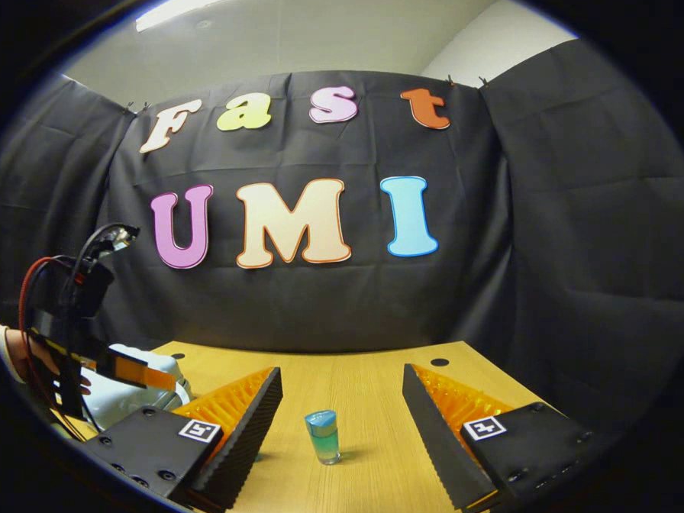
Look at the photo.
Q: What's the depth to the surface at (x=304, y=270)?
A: about 76.7 cm
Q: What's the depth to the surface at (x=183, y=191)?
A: about 77.1 cm
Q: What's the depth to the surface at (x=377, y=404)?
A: about 47.0 cm
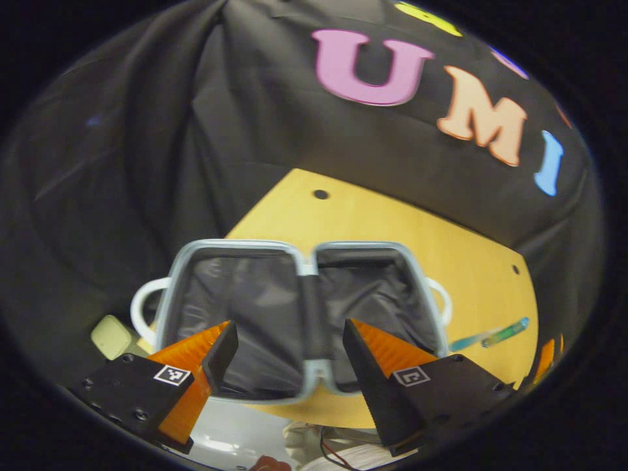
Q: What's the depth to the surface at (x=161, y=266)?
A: about 70.4 cm
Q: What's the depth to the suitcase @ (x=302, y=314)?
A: about 28.9 cm
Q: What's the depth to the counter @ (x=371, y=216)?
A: about 59.8 cm
